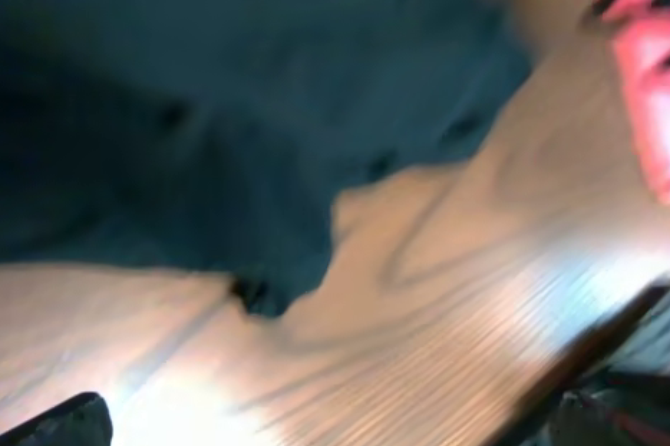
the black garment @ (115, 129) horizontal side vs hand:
left
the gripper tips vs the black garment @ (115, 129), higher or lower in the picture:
lower
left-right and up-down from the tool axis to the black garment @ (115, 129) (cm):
left by 12.0, up by 2.1
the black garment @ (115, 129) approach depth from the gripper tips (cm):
18.8
